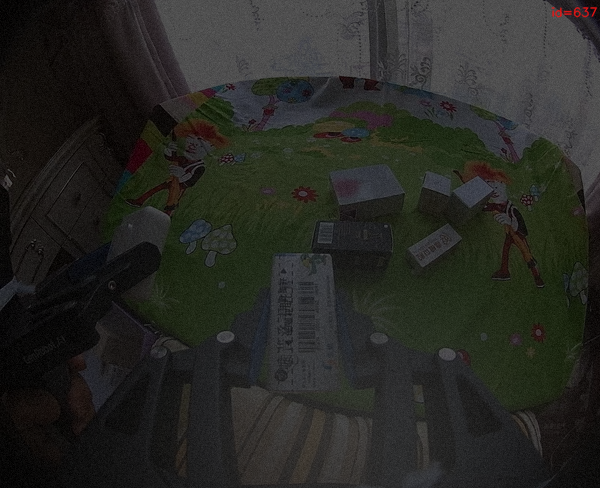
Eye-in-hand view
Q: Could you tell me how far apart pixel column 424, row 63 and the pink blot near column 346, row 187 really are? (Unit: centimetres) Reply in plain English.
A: It comes to 44.7 cm.
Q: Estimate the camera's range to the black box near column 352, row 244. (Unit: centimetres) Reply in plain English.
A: Approximately 23.1 cm.
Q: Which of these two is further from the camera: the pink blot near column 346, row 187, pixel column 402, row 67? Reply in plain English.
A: Pixel column 402, row 67 is further away.
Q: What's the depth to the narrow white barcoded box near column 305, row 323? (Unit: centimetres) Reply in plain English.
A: 10.1 cm from the camera.
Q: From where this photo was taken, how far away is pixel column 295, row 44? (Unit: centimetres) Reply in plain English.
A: About 48.3 cm from the camera.
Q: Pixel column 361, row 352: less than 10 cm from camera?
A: yep
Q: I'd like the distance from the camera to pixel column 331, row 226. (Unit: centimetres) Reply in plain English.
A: Pixel column 331, row 226 sits about 24.8 cm away.
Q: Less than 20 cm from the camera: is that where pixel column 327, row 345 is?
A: yep
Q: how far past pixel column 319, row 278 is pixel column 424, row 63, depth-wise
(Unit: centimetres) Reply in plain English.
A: Depth difference is 27.8 cm.
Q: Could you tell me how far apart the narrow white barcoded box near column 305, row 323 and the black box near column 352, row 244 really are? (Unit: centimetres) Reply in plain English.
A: It comes to 14.2 cm.
